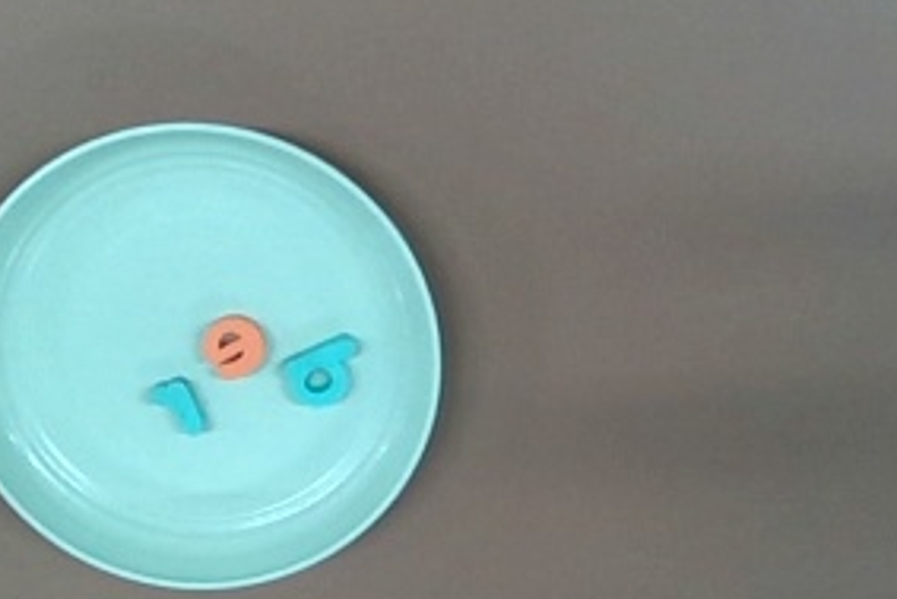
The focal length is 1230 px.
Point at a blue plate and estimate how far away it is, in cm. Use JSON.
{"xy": [194, 324], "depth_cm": 51.4}
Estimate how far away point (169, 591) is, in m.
0.556
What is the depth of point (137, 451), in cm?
53.0
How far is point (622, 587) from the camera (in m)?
0.559
